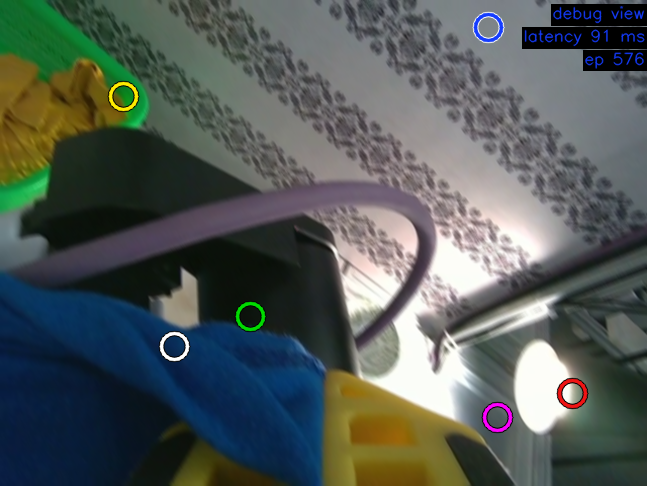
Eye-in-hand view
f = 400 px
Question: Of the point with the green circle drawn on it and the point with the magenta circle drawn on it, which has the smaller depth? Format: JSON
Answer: {"answer": "point with the green circle drawn on it"}

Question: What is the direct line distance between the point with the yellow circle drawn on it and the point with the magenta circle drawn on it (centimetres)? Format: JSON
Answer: {"answer_cm": 78.7}

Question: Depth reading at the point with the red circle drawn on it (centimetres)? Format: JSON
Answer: {"answer_cm": 53.3}

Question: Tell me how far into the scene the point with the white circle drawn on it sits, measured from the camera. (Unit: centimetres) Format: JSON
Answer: {"answer_cm": 7.0}

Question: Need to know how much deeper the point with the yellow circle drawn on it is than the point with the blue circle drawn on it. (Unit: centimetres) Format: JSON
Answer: {"answer_cm": 11.9}

